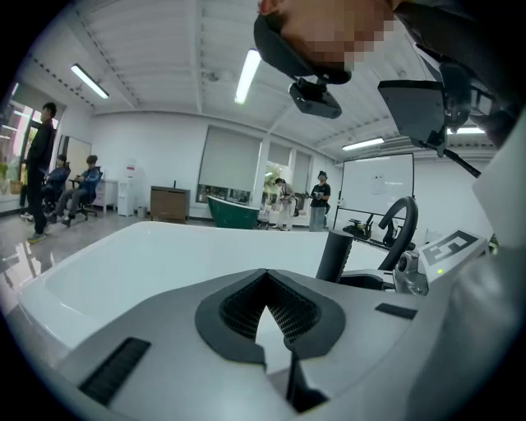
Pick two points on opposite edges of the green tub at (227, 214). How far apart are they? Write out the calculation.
True span ≈ 104.6 cm
Opposite edges: (210, 210), (257, 222)
Apparent span = √((257 − 210)² + (222 − 210)²) = 49 px
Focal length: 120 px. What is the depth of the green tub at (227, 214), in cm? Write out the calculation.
Distance from the camera = focal length × true span ÷ apparent span = 120 × 104.6 ÷ 49 = 256.2 cm
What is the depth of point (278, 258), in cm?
50.8
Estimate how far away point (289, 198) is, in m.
2.92
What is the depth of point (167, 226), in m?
0.57
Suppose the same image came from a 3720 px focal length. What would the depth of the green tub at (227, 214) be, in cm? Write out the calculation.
Distance from the camera = focal length × true span ÷ apparent span = 3720 × 104.6 ÷ 49 = 7941.1 cm
